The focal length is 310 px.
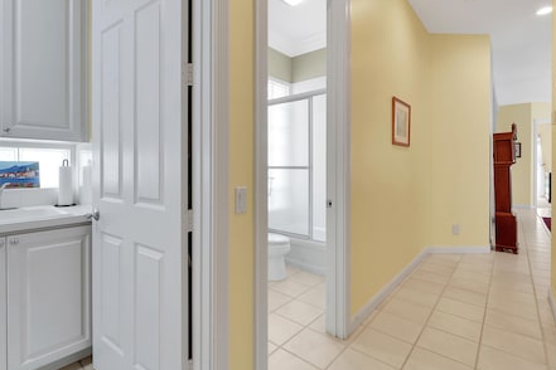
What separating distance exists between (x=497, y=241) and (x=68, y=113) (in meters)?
5.09

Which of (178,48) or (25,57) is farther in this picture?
(25,57)

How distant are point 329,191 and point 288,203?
1689 millimetres

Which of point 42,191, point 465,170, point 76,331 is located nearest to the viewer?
point 76,331

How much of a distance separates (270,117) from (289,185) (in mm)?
915

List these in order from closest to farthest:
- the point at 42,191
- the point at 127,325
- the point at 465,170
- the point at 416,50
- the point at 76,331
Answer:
the point at 127,325 → the point at 76,331 → the point at 42,191 → the point at 416,50 → the point at 465,170

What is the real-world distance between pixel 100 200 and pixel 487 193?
4.51m

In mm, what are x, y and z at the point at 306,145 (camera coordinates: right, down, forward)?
(319, -477, 3620)

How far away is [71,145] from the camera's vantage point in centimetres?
212

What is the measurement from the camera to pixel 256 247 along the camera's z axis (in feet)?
4.33

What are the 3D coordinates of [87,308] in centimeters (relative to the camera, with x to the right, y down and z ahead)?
(-109, 70, 169)

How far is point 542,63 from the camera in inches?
210

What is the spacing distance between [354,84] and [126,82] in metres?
1.49

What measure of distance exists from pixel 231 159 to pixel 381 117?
179 centimetres

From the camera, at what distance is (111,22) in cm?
140

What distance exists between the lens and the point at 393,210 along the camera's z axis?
2930mm

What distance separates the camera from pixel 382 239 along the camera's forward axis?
2715 mm

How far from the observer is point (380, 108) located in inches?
101

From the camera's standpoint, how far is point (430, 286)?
3105mm

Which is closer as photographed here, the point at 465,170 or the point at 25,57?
the point at 25,57

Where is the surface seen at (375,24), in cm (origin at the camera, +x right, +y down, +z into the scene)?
(76, -129, 245)

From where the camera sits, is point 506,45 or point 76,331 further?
point 506,45

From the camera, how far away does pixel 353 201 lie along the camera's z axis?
220 centimetres
